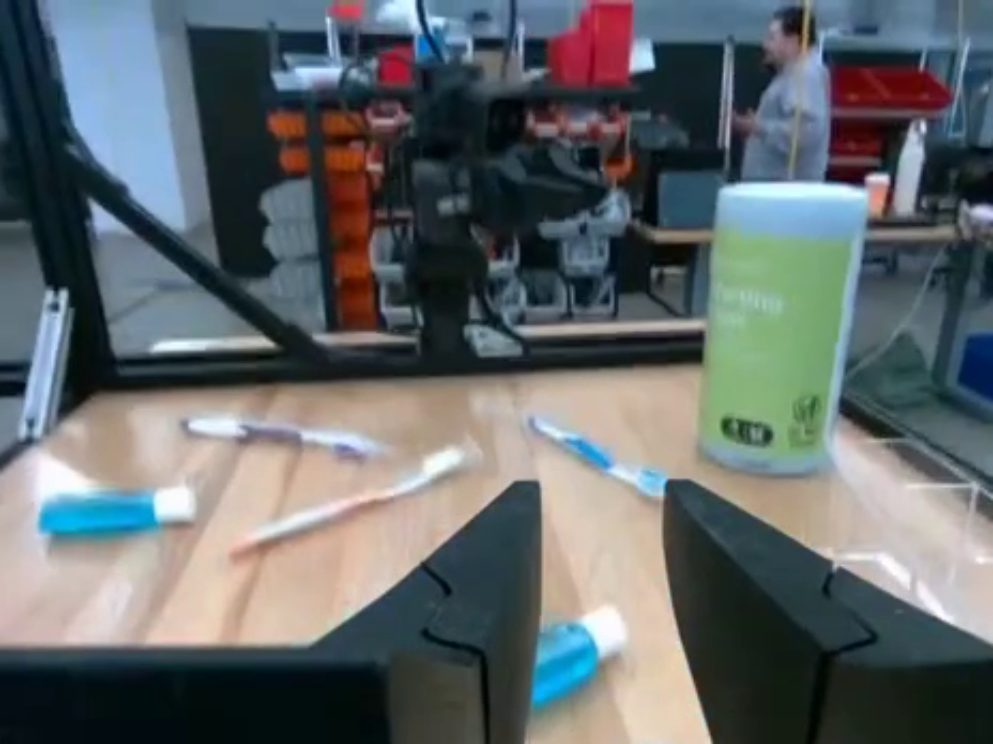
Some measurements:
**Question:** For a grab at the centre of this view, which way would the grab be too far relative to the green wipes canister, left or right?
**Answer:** Left.

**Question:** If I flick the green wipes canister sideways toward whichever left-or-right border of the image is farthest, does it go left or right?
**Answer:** Left.

